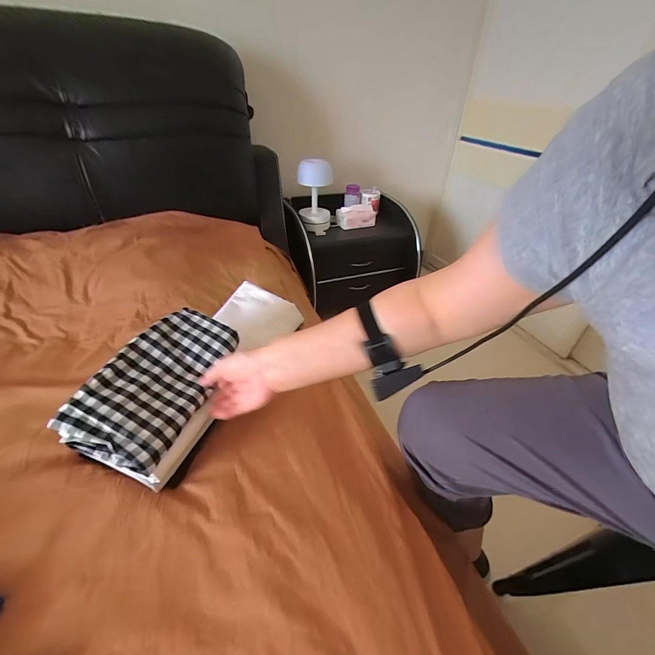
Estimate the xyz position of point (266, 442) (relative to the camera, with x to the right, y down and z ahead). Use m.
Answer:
(-0.096, 0.183, 0.506)

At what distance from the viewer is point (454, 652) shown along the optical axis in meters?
0.34

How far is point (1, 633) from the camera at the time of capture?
32.6 centimetres

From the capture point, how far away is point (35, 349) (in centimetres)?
68.4

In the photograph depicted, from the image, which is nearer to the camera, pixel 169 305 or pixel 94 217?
pixel 169 305

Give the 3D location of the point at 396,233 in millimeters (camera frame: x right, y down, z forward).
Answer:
(302, -405, 1420)

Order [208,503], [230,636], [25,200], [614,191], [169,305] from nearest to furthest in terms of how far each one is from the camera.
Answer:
[614,191] → [230,636] → [208,503] → [169,305] → [25,200]

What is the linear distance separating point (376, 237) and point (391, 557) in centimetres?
120.8

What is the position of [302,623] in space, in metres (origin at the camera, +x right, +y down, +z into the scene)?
(-0.026, 0.315, 0.331)

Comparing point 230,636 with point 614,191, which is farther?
point 230,636

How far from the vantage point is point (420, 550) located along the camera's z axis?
41.8cm

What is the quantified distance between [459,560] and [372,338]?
1.367 feet

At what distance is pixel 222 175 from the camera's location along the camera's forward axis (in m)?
1.08

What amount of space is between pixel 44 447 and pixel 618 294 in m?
0.71

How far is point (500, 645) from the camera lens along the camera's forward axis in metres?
0.42

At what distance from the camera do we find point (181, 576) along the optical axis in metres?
0.36

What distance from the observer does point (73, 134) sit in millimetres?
873

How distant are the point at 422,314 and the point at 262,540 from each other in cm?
34.1

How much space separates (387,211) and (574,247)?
136.5 centimetres

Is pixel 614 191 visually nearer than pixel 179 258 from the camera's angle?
Yes

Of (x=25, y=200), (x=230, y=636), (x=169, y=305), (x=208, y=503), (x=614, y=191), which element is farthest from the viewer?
(x=25, y=200)

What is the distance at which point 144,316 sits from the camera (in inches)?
28.78

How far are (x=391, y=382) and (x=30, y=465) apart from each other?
0.54 m
